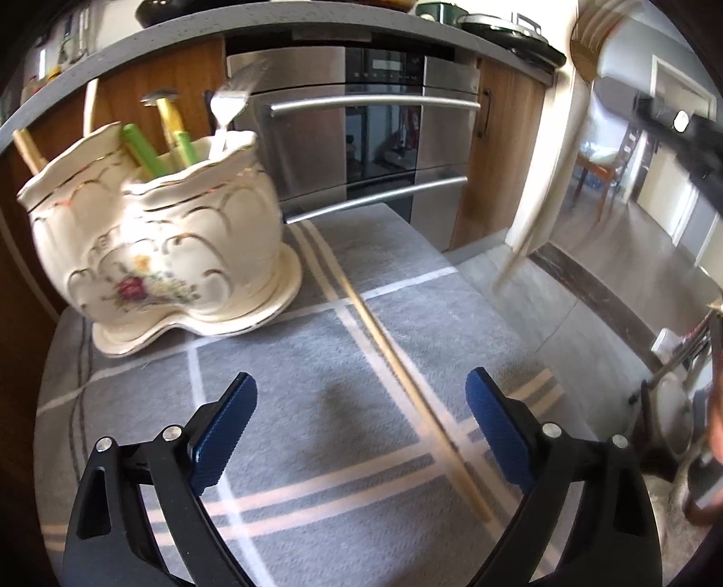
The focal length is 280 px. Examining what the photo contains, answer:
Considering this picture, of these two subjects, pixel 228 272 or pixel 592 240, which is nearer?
pixel 228 272

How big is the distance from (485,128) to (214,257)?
0.804 metres

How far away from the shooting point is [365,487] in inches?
4.53

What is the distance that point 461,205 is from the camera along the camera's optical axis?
0.792m

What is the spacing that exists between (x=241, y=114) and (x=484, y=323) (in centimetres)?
43.7

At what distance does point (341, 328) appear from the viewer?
18.5cm

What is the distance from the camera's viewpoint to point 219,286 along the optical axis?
0.133 meters

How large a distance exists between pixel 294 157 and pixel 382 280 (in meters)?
0.351

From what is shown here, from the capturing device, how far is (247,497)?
107 millimetres

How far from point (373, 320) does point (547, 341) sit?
2.855 feet

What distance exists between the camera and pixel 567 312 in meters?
0.876

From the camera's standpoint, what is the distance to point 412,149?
564mm

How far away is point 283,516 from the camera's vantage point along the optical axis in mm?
102

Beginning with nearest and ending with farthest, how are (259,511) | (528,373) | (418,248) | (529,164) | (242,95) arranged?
(259,511) → (242,95) → (528,373) → (418,248) → (529,164)

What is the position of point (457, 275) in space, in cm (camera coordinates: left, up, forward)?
(-8.0, 1.9, 22.2)

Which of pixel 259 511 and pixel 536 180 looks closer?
pixel 259 511

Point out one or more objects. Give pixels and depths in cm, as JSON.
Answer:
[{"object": "painted flower spray", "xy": [133, 287], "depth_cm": 12.1}, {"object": "thin pale wooden chopstick", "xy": [407, 384], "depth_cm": 15.6}, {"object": "silver fork", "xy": [226, 109], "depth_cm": 12.8}]

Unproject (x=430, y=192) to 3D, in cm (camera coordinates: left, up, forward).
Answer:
(-18.3, 28.1, 68.4)
